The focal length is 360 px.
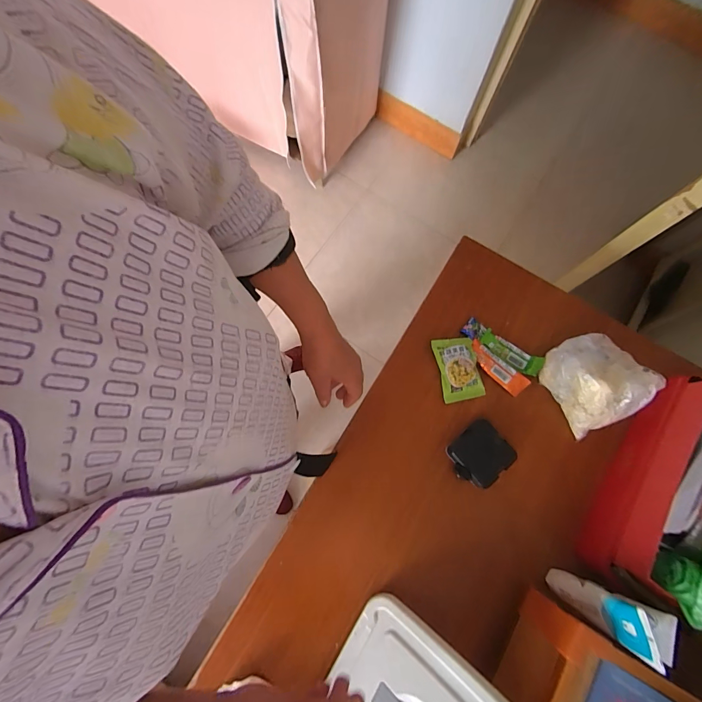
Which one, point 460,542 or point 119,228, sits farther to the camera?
point 460,542

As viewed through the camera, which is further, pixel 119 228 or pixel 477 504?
pixel 477 504

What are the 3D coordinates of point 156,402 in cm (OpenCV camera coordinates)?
(-9.4, 2.5, 17.4)

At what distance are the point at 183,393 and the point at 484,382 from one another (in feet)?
1.55

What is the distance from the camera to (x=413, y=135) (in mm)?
1539

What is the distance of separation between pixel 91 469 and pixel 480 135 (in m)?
1.95

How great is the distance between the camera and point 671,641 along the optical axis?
381 mm

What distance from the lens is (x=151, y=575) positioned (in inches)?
7.53

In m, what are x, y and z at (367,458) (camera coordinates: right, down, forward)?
(0.024, 0.160, 0.539)

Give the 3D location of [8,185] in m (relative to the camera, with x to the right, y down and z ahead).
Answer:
(-0.122, -0.059, 0.128)

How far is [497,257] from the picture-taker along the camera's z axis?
0.61 metres

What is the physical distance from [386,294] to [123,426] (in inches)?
48.97

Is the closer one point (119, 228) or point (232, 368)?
point (119, 228)

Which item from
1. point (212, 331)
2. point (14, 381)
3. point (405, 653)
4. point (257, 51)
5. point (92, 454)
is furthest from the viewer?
point (257, 51)

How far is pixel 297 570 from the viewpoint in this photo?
1.637 feet

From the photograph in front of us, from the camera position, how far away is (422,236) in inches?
58.14

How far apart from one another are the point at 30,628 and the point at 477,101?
181.9 centimetres

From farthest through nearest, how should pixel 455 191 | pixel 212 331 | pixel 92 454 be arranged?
pixel 455 191, pixel 212 331, pixel 92 454

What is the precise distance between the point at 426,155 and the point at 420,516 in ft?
4.95

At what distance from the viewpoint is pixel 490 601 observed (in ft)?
1.50

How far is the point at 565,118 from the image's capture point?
187.3 cm

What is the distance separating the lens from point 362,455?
21.25 inches

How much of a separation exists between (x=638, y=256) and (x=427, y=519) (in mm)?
1574
